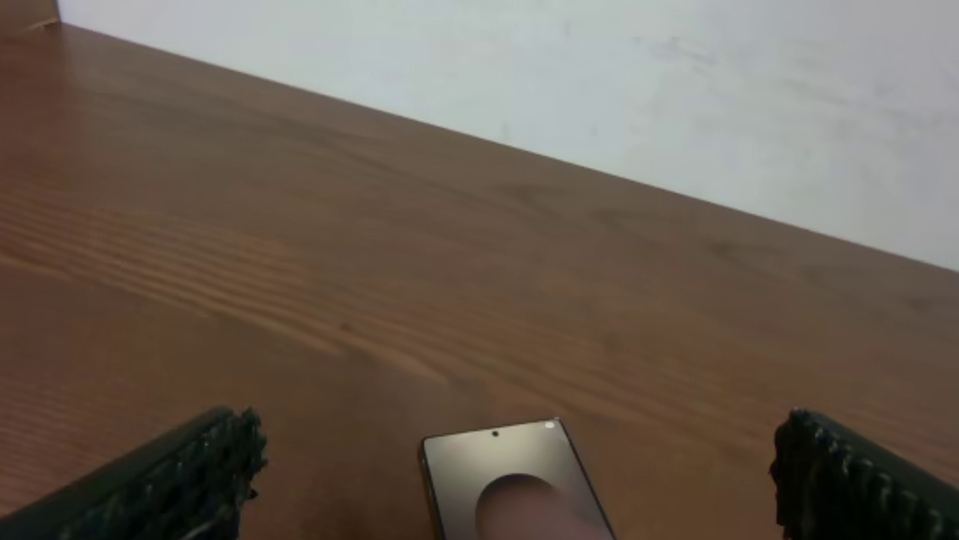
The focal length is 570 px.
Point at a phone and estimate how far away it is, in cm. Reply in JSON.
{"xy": [511, 495], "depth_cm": 26.2}
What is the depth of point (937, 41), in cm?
52.6
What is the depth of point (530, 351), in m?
0.360
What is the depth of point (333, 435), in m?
0.276
